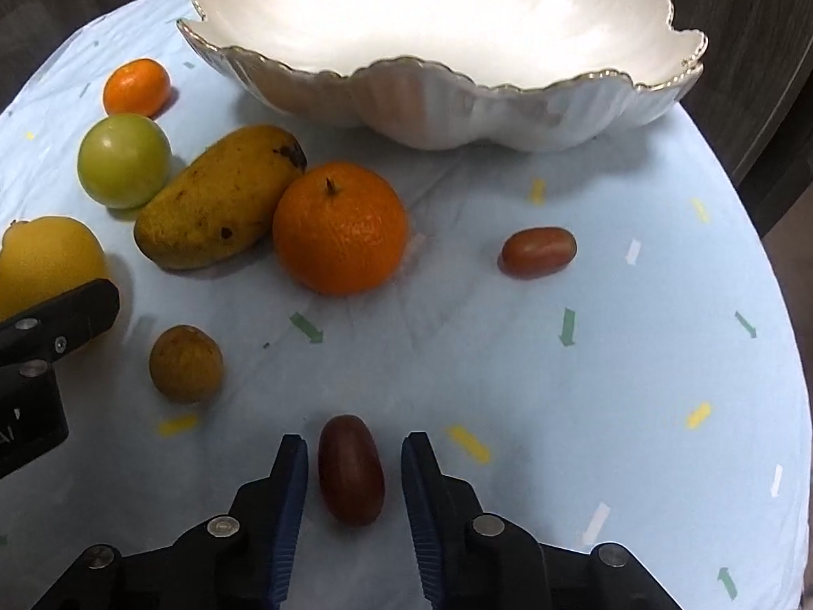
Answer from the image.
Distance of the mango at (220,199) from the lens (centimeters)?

Looks like 14.1 cm.

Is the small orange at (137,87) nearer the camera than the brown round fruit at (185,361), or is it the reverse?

Going with the brown round fruit.

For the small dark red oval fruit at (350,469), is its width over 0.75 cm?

Yes

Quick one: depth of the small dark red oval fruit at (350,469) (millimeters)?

112 mm, roughly.

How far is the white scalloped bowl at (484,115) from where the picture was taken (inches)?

Roughly 4.8 in.

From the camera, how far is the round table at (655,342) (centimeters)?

Looks like 13.2 cm.

